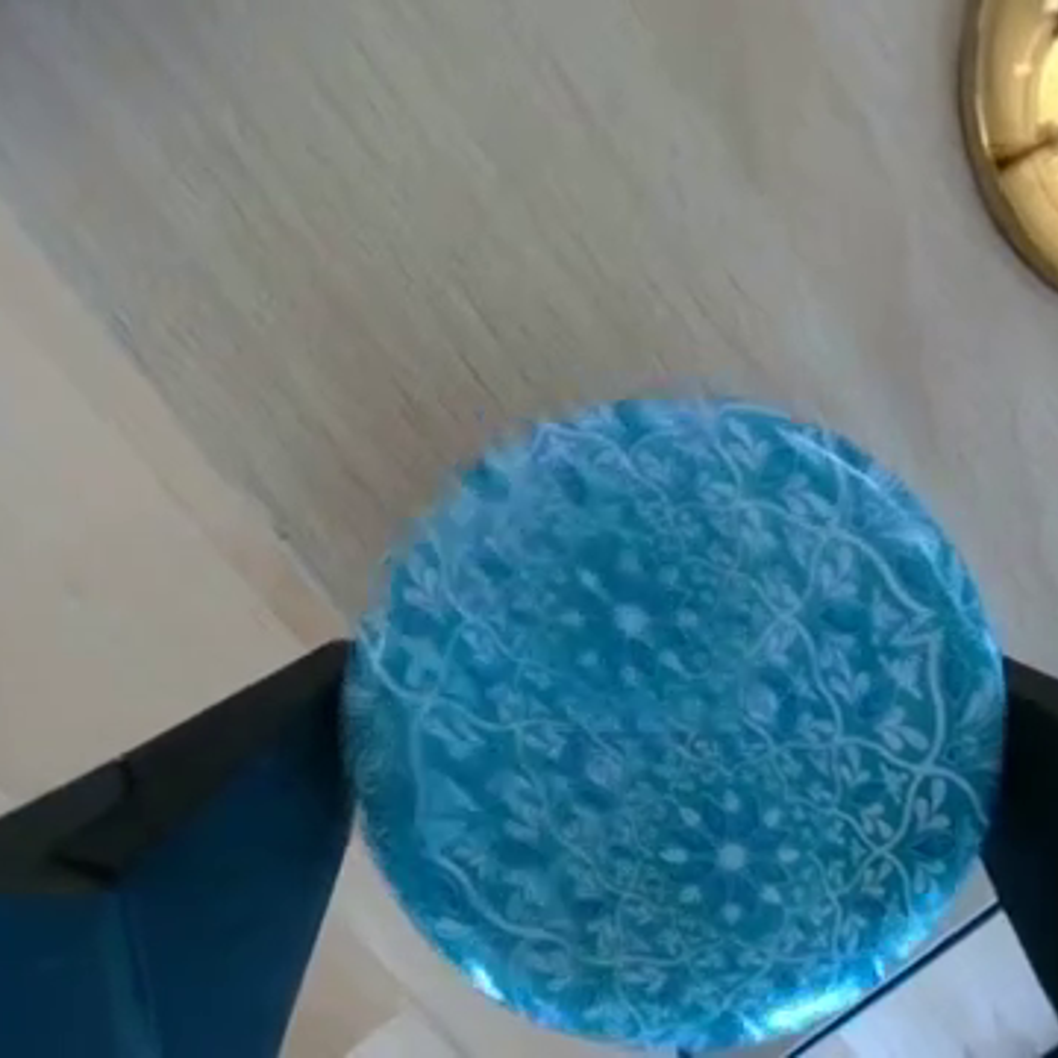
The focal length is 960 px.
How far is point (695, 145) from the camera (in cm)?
11.9
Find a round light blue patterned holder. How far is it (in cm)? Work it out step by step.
Pixel: (674, 692)
Edges: (344, 705), (999, 739)
Size in the image = sqrt((999 - 344)^2 + (739 - 705)^2) = 656 px
Real size: about 5.9 cm
Distance from the camera = focal length * real size / size in the image = 960 * 5.9 / 656 = 8.6 cm
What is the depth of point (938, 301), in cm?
12.5
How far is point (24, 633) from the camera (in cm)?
26.5
